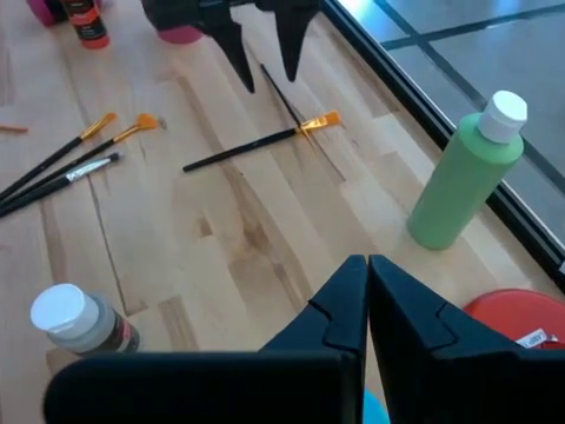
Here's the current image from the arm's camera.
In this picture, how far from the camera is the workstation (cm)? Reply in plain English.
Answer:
34.7 cm or so.
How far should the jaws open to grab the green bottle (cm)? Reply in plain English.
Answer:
The green bottle: about 4.7 cm.
